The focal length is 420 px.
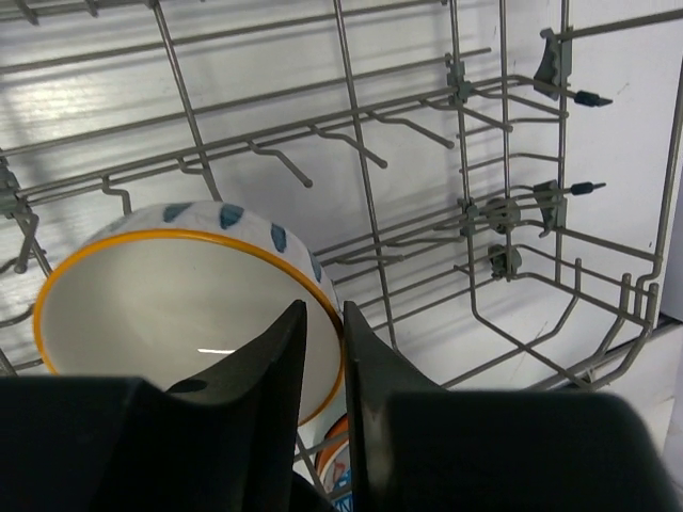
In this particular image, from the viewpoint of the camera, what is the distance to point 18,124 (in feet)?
0.817

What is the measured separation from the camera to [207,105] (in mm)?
283

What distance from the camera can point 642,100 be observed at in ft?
1.457

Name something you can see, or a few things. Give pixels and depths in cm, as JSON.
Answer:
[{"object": "tines", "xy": [366, 154], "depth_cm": 31.8}, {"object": "white bowl", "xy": [160, 309], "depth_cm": 18.3}]

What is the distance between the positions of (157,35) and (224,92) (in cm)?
5.1

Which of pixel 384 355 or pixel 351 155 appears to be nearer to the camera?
pixel 384 355

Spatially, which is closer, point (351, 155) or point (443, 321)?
point (351, 155)

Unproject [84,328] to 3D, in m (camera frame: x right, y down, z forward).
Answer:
(-0.100, 0.027, 0.162)

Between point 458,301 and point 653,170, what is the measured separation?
293 mm

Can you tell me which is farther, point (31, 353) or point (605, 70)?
point (605, 70)

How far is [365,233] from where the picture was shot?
35.8cm

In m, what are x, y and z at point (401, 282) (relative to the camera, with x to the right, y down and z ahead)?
(0.057, 0.022, 0.387)

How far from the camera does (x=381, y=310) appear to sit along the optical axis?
385mm

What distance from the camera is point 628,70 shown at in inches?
16.69

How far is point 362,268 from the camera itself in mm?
361

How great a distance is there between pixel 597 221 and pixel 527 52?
0.216 metres

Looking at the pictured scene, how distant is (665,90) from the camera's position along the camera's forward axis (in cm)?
45.3

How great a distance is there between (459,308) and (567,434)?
416 mm
